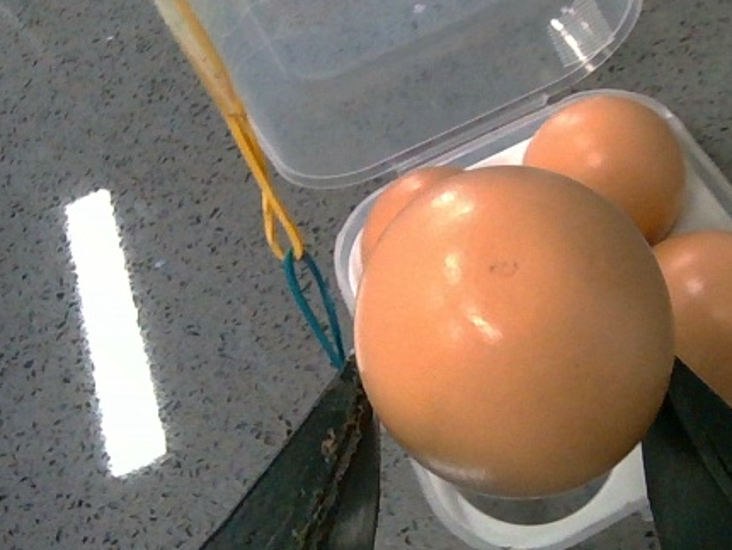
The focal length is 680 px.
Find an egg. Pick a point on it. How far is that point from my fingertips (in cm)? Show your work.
Where the fingertips would meet: at (492, 375), depth ≈ 10.0 cm
Egg: at (514, 315), depth ≈ 7.5 cm
Ahead = object depth − fingertip depth = 7.5 − 10.0 = -2.5 cm
Right of the fingertips ≈ 0.0 cm
Down from the fingertips ≈ -1.2 cm
Straight-line distance = √(ahead² + right² + down²) = √((-2.5)² + 0.0² + (-1.2)²) = 2.8 cm
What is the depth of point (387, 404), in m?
0.081
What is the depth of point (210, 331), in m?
0.220
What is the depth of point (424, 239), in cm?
8.2
